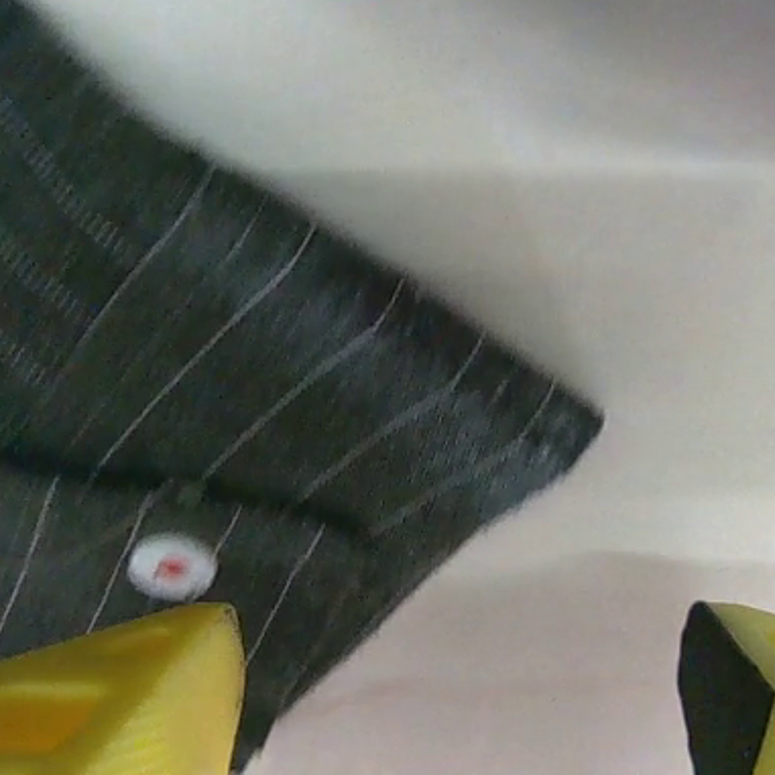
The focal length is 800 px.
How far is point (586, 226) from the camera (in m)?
0.088
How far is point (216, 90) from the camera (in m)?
0.083
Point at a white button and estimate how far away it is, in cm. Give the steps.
Pixel: (171, 566)
Edge pixels: (127, 567), (216, 567)
Size in pixels = 216 - 127 = 89 px
Physical size ≈ 1.2 cm
Depth = focal length * physical size / size in pixels = 800 * 1.2 / 89 = 10.8 cm
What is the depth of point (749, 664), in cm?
7.5
